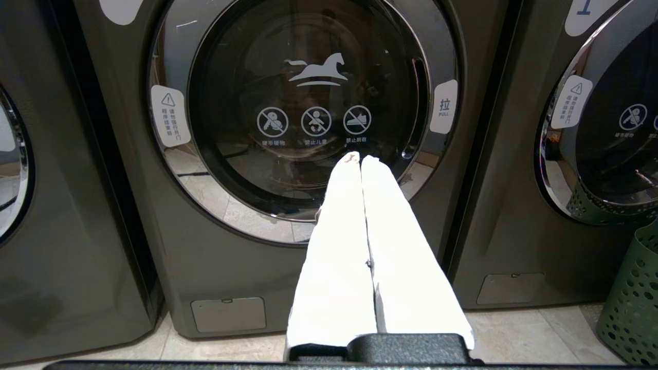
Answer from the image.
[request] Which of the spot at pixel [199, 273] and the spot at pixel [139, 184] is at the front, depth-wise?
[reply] The spot at pixel [139, 184] is closer to the camera.
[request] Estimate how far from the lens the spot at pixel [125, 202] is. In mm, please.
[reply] Close to 671 mm.
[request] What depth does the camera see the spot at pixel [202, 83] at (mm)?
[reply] It's 524 mm away.
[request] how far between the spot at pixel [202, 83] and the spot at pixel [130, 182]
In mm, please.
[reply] ~235 mm
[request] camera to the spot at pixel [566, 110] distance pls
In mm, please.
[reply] 631 mm or so.
